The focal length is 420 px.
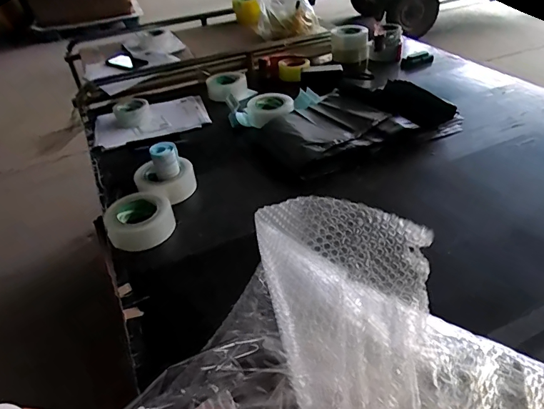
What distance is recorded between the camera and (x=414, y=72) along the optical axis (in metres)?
1.259

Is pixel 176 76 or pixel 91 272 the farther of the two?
pixel 91 272

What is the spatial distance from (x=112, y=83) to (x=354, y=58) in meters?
0.738

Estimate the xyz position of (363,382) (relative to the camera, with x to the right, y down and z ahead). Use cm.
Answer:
(7.5, 14.5, 34.0)

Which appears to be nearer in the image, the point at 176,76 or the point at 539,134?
the point at 539,134

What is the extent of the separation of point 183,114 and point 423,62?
0.760 metres

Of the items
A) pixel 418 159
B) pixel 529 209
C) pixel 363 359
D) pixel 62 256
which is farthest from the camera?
pixel 62 256

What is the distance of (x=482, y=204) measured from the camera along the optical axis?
796 millimetres

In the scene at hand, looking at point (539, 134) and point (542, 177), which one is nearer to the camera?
point (542, 177)

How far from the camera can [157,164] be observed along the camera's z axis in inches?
30.39

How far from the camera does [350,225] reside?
0.386 meters

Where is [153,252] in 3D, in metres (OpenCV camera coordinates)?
(-0.209, 0.085, 0.731)

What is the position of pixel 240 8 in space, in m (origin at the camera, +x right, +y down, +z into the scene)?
(-0.119, -0.732, 1.551)

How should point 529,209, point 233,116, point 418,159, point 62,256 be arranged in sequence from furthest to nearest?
point 62,256, point 233,116, point 418,159, point 529,209

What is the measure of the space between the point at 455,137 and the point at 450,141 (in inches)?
0.75

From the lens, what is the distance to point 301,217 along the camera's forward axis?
0.408 metres

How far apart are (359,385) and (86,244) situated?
1448 mm

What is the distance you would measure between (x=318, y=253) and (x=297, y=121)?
0.634m

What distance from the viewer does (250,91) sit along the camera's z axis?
3.733 ft

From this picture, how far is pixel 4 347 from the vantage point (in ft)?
5.679

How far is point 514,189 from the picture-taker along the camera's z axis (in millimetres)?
825

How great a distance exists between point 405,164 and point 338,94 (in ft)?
0.978

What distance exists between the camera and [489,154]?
906 mm
